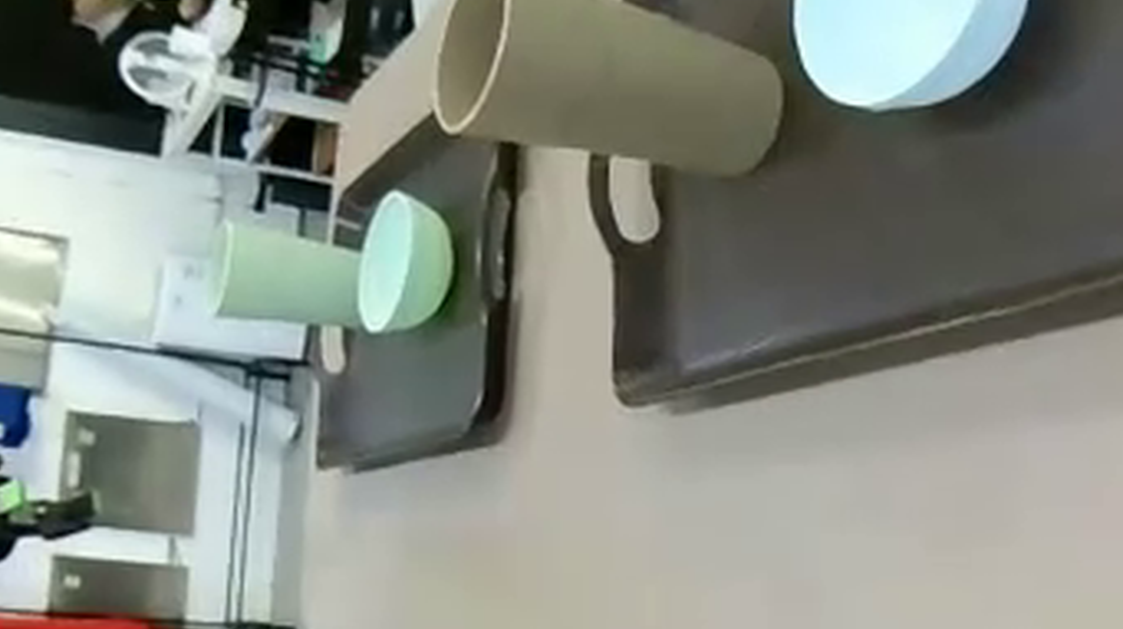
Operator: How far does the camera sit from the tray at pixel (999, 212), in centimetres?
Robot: 45.7 cm
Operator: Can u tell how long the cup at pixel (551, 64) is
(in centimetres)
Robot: 17.2 cm
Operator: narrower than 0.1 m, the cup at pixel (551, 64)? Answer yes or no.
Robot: yes
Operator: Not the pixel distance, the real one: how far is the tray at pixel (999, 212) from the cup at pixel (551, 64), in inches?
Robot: 8.0 in
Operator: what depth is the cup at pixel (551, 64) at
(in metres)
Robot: 0.518 m
